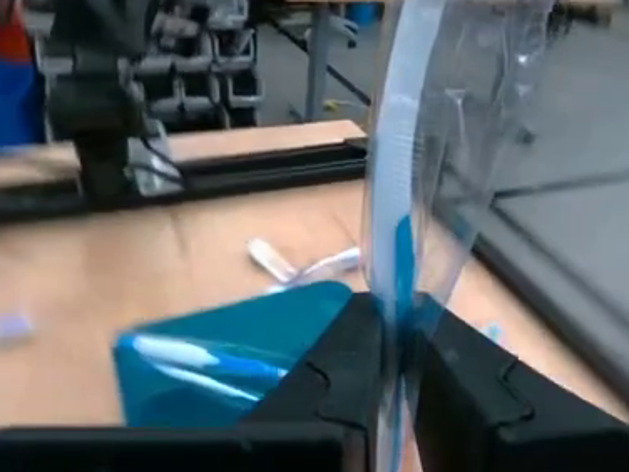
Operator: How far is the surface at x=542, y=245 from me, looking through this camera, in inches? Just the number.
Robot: 83.7
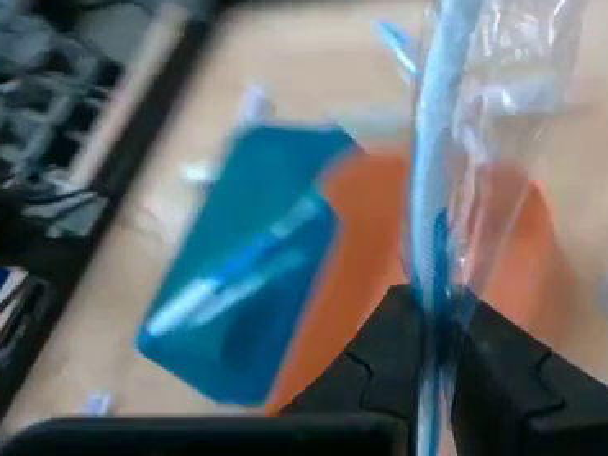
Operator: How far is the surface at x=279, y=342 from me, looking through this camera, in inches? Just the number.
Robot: 15.6
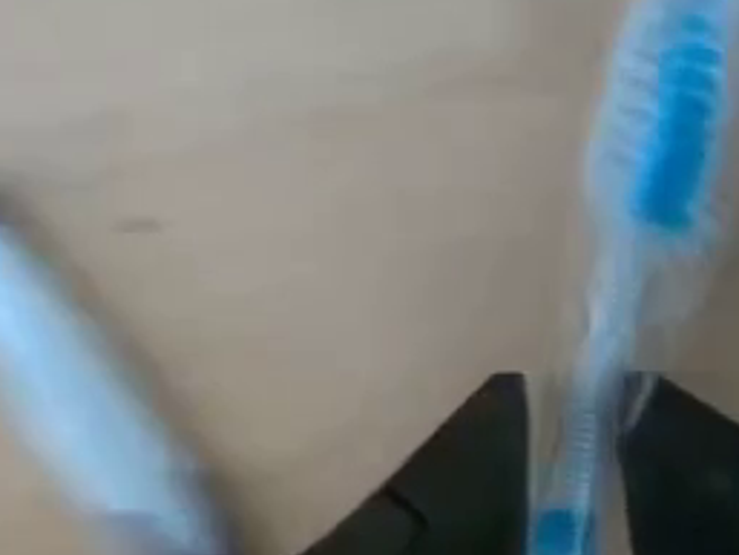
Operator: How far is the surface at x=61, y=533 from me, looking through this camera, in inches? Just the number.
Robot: 6.1
